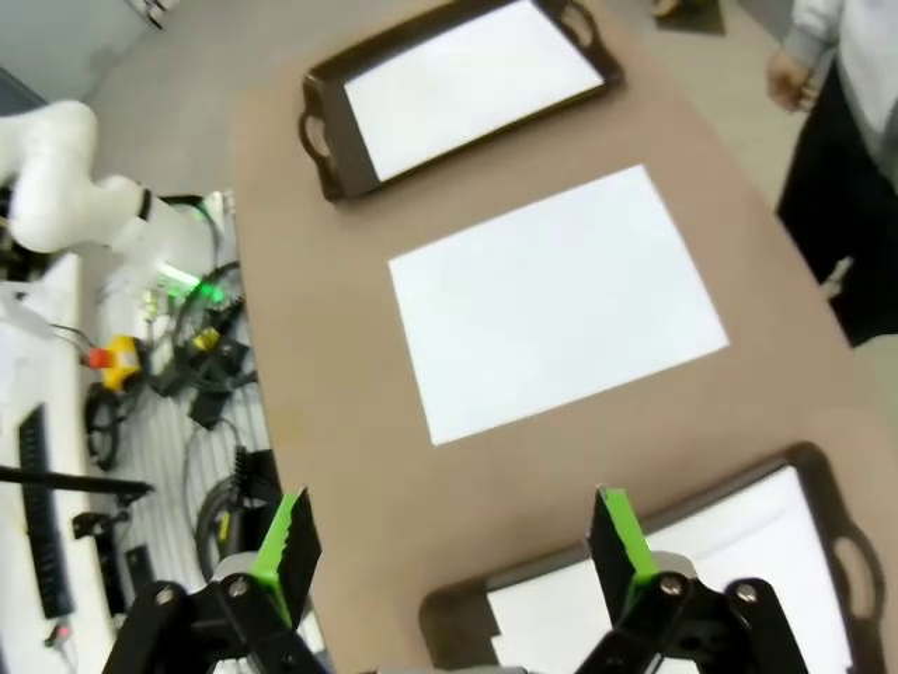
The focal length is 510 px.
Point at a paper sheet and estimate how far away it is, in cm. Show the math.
Location: (568, 298)
Opposite edges: (410, 352), (688, 254)
Apparent span = √((688 - 410)² + (352 - 254)²) = 295 px
Real span ≈ 29.7 cm
Distance from the camera = focal length × real span / apparent span = 510 × 29.7 / 295 = 51.3 cm
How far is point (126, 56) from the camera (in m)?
2.923
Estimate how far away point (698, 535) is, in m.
0.378
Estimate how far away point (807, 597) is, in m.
0.327
